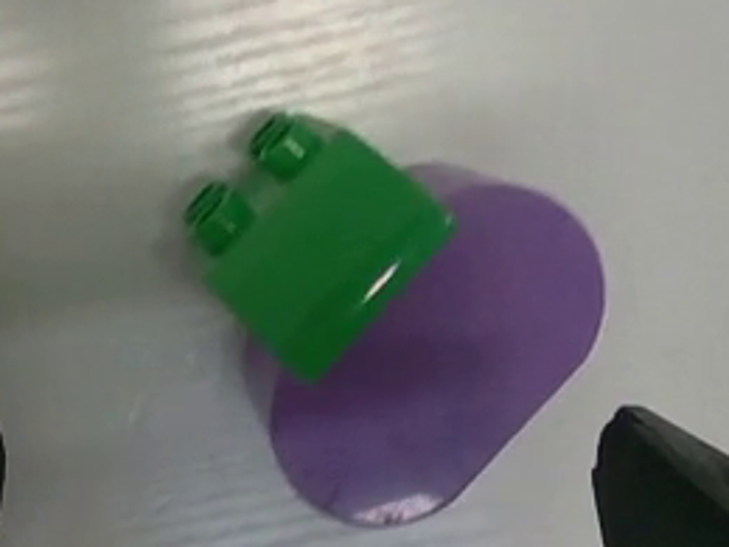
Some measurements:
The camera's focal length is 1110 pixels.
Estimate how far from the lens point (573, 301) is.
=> Roughly 18.0 centimeters.
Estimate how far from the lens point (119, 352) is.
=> Roughly 19.5 centimeters.
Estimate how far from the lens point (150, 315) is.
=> Roughly 19.5 centimeters.
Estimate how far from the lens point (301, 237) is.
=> Roughly 16.1 centimeters.
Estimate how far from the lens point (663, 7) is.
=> Roughly 20.6 centimeters.
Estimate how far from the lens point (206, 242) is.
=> Roughly 17.2 centimeters.
